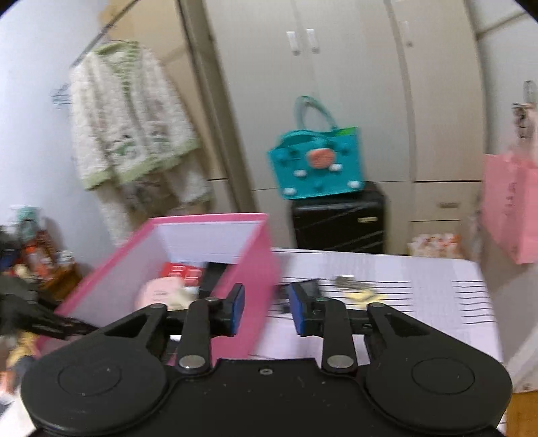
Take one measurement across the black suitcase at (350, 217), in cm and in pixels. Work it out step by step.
Actual size ≈ 34.2 cm
Edges: (290, 217), (386, 217)
Size in the image = 386 − 290 = 96 px
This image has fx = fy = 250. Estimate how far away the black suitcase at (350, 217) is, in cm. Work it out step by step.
Depth = focal length × actual size / size in the image = 250 × 34.2 / 96 = 89.1 cm
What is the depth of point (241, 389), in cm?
4.9
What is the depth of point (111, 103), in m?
0.780
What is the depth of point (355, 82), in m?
0.767
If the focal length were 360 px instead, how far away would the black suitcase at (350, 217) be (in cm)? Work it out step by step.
Depth = focal length × actual size / size in the image = 360 × 34.2 / 96 = 128.3 cm
